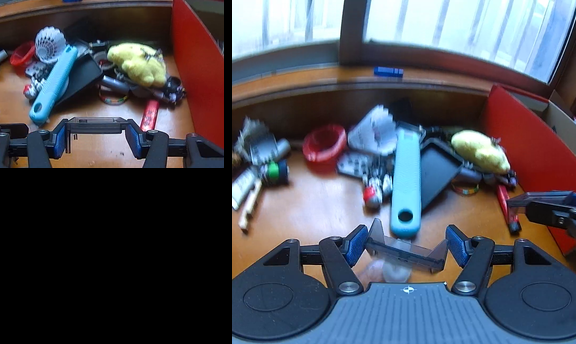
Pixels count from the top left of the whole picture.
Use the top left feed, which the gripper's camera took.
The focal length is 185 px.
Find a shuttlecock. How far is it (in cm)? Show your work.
Pixel: (49, 45)
Opposite edges: (38, 59), (59, 29)
Size in pixels = sqrt((59 - 38)**2 + (59 - 29)**2) = 37 px
Physical size ~ 6.9 cm
Depth = focal length * physical size / size in pixels = 185 * 6.9 / 37 = 34.5 cm
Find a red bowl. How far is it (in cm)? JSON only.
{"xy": [22, 54], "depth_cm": 39.4}
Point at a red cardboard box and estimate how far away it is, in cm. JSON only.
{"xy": [212, 80], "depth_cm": 18.2}
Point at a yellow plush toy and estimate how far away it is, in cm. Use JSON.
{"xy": [137, 61], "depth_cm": 26.1}
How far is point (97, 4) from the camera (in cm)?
35.3
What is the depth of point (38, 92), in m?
0.304
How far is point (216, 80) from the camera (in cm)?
17.4
